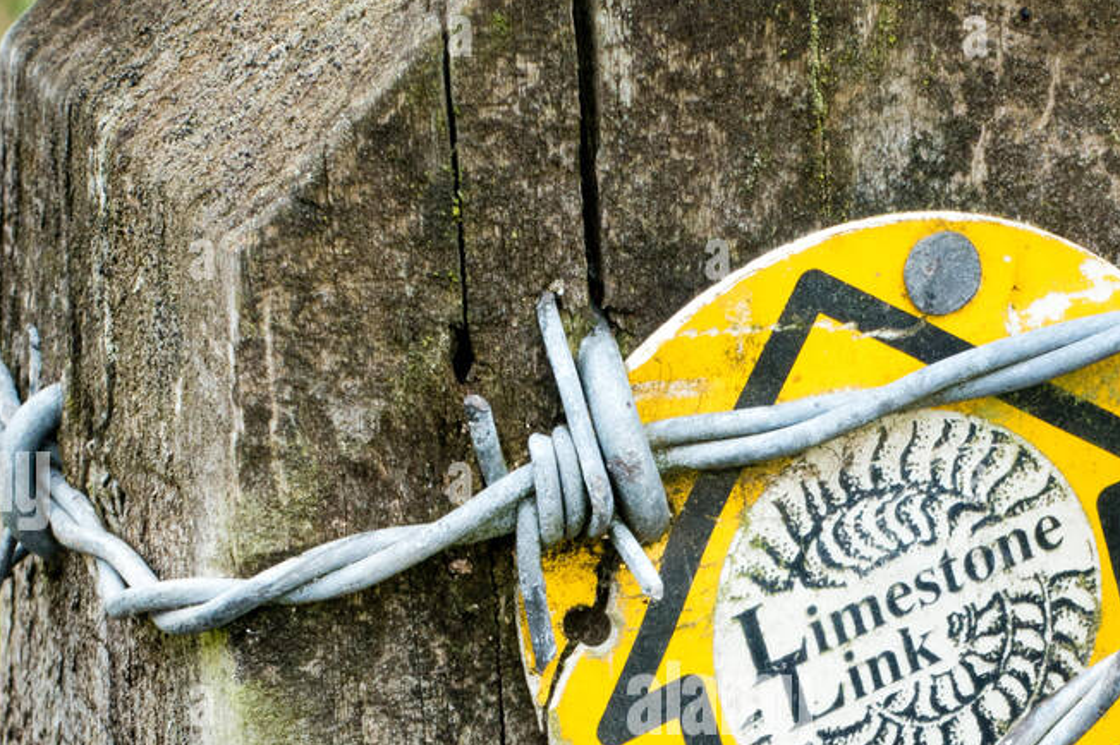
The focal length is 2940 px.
Query: how far away is the yellow circular waymarker at [894, 603] from the camera in this shot
[mm]
Result: It's about 300 millimeters away.
Query: what depth is the twisted wire knot at [578, 469] at
[mm]
Result: Estimated at 277 millimeters.
Query: what depth is the spot at [287, 490] at
[mm]
Result: It's about 278 millimeters away.
Query: What distance separates the spot at [639, 369] from the camera in mm?
Result: 283 millimeters.
Query: Along the viewing direction, how far away is the spot at [981, 692] in mm?
Result: Somewhere near 305 millimeters.
Query: What's the length of the vector from the twisted wire knot at [578, 469] to the yellow circular waymarker at [894, 603] in mm?
Result: roughly 40 millimeters
Query: depth of the spot at [591, 263]
[mm]
Result: Roughly 284 millimeters.
